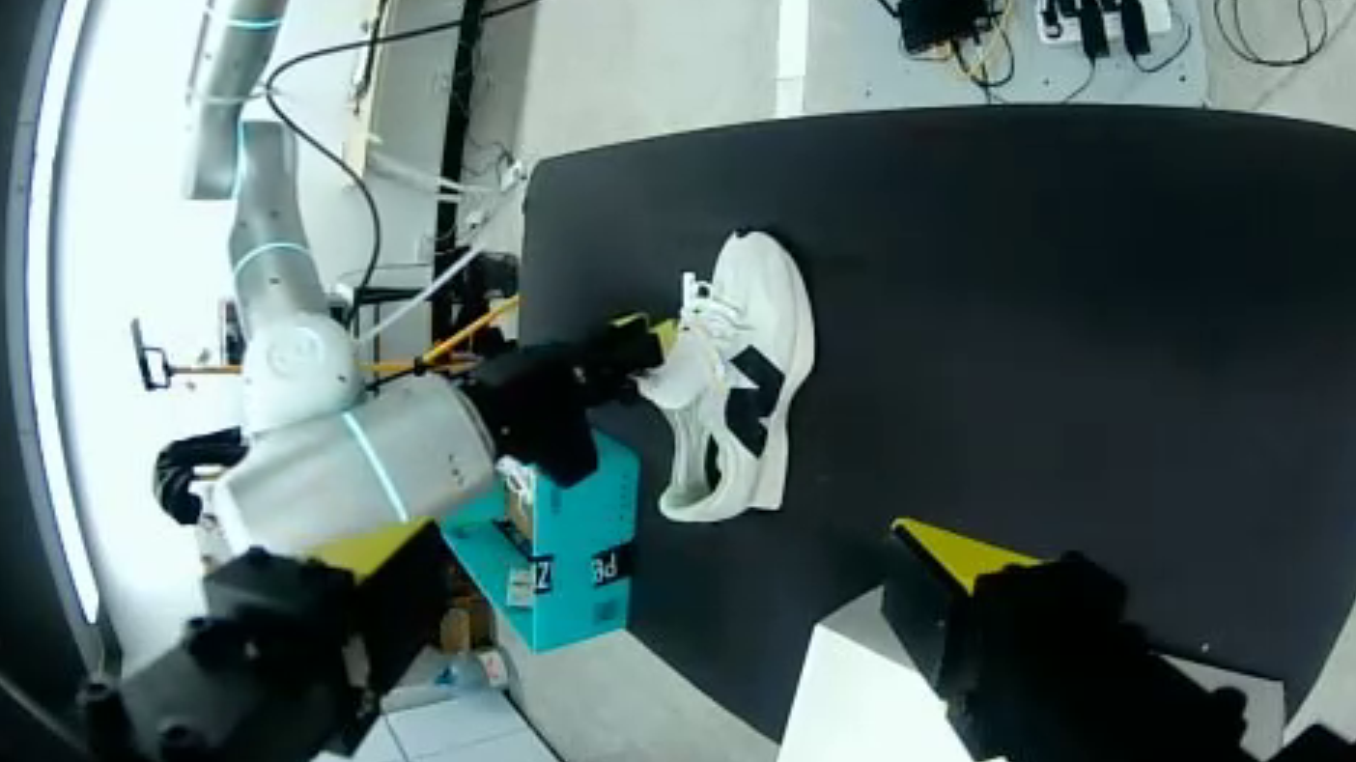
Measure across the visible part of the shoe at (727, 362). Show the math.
Actual span: about 28.3 cm
Endpoints: (692, 521), (757, 233)
Apparent span = sqrt((757 - 692)^2 + (521 - 233)^2) = 295 px
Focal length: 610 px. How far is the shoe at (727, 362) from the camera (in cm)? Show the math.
Depth = focal length * actual span / apparent span = 610 * 28.3 / 295 = 58.5 cm
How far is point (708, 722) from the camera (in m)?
1.80
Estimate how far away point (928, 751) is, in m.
0.31
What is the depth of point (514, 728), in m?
2.82
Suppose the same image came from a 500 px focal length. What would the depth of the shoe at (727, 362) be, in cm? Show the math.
Depth = focal length * actual span / apparent span = 500 * 28.3 / 295 = 48.0 cm
